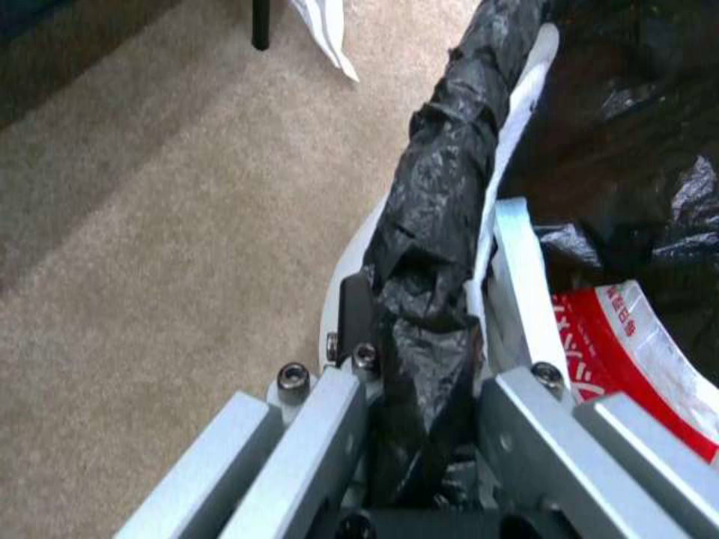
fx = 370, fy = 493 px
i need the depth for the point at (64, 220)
Maybe 39.1 centimeters.
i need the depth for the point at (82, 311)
Maybe 36.8 centimeters.
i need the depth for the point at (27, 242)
Maybe 37.4 centimeters.
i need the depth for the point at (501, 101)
Maybe 13.0 centimeters.
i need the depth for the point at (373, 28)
Maybe 64.6 centimeters.
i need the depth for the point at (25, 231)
Maybe 37.6 centimeters.
